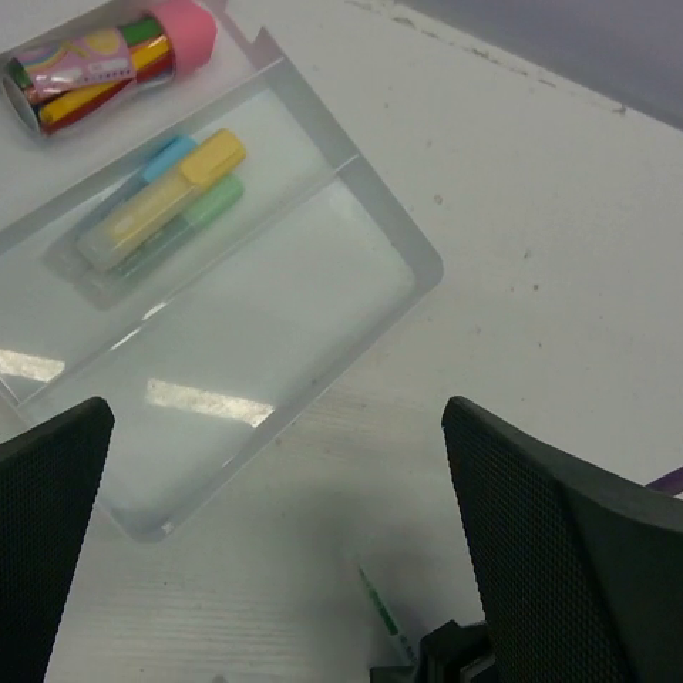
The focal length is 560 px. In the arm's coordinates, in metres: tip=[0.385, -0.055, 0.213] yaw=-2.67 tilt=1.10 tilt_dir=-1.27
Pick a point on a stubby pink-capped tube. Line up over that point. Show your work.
Stubby pink-capped tube: pixel (108, 64)
Where the gripper would land: (173, 459)
Gap right in the image ≈ -0.056 m
Gap up in the image ≈ 0.217 m
Image right, in the arm's axes = (cos(yaw), sin(yaw)) = (cos(-2.67), sin(-2.67)) = (-0.891, -0.454)
Image up, in the arm's axes = (-sin(yaw), cos(yaw)) = (0.454, -0.891)
Move = gap right * image right + gap up * image up = -0.056 * (-0.891, -0.454) + 0.217 * (0.454, -0.891) = (0.148, -0.168) m
New position = tip + move = (0.385, -0.055) + (0.148, -0.168) = (0.533, -0.223) m
Length of the move = sqrt(0.148^2 + (-0.168)^2) = 0.224 m
Lined up already (within 0.02 m)? 0.224 >= 0.02, so no
